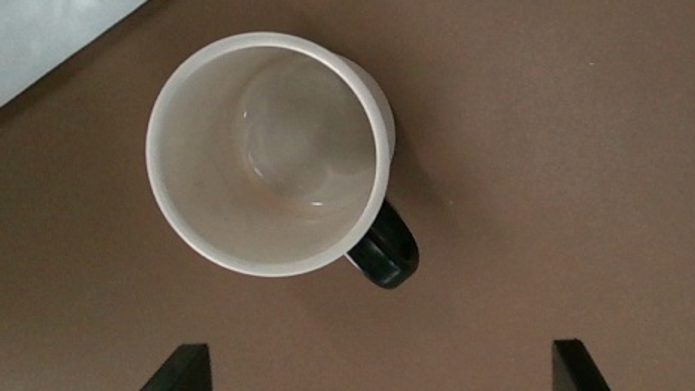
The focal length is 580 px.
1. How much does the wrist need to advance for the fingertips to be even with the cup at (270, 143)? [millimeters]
Roughly 150 mm.
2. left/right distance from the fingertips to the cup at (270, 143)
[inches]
Close to 2.7 in left.
